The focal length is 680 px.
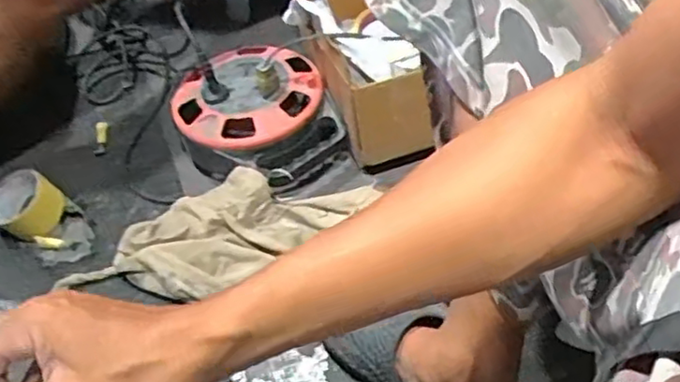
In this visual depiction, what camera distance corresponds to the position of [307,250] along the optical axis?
1.134 ft

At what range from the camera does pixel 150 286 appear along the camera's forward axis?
80.2cm

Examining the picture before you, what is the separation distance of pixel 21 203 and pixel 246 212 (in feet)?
1.089

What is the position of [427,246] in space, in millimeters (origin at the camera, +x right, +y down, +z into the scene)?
(43, 28, 339)

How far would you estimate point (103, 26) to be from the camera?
115.8 cm

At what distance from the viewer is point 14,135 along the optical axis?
1.046m

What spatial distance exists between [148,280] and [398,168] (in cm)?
35.1

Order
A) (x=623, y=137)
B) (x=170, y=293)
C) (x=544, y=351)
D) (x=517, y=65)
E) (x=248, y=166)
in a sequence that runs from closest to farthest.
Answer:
(x=623, y=137)
(x=517, y=65)
(x=544, y=351)
(x=170, y=293)
(x=248, y=166)

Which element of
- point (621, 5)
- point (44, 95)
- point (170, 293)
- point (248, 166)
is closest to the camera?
point (621, 5)

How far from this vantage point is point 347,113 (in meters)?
0.863

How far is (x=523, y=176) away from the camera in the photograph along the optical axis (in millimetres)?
331

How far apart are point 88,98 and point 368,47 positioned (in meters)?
0.525

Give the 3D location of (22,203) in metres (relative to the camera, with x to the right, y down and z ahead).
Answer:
(-0.427, 0.017, 0.918)

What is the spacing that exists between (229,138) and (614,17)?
57.1 cm

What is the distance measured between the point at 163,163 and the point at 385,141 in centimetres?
32.7

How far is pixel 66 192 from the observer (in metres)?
0.929

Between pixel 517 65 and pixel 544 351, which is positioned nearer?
pixel 517 65

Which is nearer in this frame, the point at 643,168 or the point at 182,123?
the point at 643,168

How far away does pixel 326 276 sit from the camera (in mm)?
340

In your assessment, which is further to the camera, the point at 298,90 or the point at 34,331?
the point at 298,90

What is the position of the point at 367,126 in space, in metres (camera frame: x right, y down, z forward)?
(0.034, -0.079, 0.838)

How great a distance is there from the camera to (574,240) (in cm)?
33.6

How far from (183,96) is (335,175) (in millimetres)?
231
